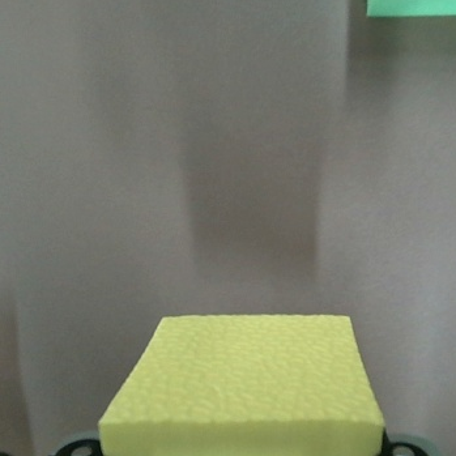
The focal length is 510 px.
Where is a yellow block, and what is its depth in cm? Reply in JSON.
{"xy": [239, 433], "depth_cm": 10.4}
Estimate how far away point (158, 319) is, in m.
0.278
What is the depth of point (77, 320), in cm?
28.3
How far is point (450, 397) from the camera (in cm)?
27.3
